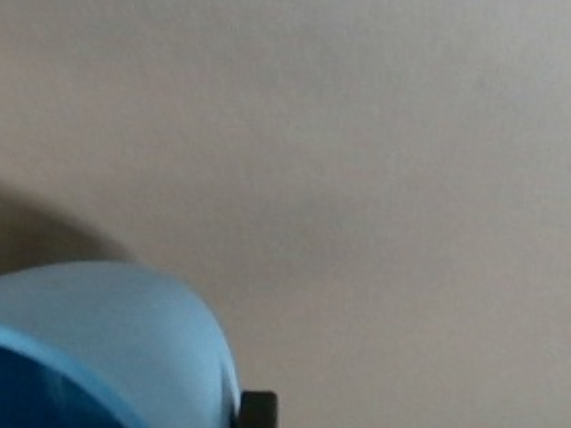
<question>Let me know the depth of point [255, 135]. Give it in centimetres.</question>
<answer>21.9 centimetres</answer>
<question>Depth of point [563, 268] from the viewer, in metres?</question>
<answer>0.323 metres</answer>
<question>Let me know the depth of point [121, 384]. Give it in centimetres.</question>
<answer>11.3 centimetres</answer>
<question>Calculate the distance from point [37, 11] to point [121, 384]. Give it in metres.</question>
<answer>0.098 metres</answer>
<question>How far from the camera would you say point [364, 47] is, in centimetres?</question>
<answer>22.2 centimetres</answer>
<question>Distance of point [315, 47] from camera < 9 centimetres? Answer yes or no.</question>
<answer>no</answer>
